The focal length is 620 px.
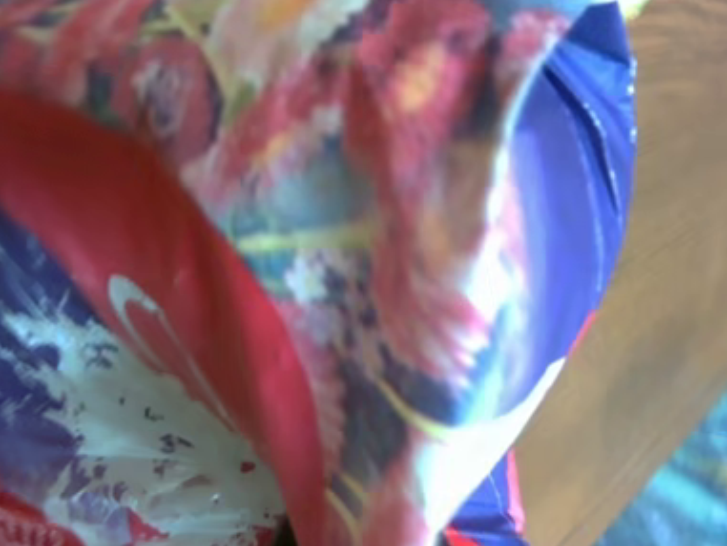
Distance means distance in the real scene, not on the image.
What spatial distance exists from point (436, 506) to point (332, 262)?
2.8 centimetres

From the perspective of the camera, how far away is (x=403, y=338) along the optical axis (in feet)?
0.22

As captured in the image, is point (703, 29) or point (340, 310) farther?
point (703, 29)

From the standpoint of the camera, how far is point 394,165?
6.7cm

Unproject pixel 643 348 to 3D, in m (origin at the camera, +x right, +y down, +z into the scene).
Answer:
(0.202, 0.055, 0.446)

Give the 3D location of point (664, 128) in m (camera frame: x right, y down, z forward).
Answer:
(0.175, -0.083, 0.360)

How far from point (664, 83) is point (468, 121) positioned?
328 millimetres

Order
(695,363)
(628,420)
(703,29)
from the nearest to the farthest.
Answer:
(703,29) → (628,420) → (695,363)

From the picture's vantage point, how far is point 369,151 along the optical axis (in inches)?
2.69

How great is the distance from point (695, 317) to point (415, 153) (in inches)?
20.56

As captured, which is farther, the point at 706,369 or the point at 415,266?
the point at 706,369

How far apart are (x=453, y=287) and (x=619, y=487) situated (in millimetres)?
500

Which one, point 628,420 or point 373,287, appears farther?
point 628,420

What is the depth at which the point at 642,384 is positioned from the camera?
0.47 meters

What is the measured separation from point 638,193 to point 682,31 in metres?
0.09

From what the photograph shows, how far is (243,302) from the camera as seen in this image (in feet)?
0.24

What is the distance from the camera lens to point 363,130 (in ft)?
0.23

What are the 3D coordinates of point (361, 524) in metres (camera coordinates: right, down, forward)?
(0.000, 0.026, 0.064)

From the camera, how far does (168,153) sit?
7.7 cm

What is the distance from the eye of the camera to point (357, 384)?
2.65 inches

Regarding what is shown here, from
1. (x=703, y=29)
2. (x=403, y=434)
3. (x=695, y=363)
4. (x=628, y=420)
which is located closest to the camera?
(x=403, y=434)

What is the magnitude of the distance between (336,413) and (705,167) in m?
0.44

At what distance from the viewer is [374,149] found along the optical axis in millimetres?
68
